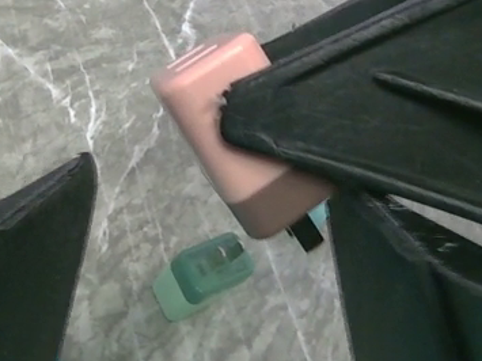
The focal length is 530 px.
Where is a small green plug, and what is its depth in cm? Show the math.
Position in the image: (201, 276)
Edges: (157, 302), (242, 246)
Apparent span = sqrt((242 - 157)^2 + (302 - 246)^2) = 102 px
Physical span: about 5.7 cm
Distance = focal length * physical span / apparent span = 530 * 5.7 / 102 = 29.6 cm
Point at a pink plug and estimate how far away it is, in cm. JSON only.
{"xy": [230, 166], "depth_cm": 11.8}
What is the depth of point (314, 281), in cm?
35.6
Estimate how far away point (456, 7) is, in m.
0.112
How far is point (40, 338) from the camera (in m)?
0.109
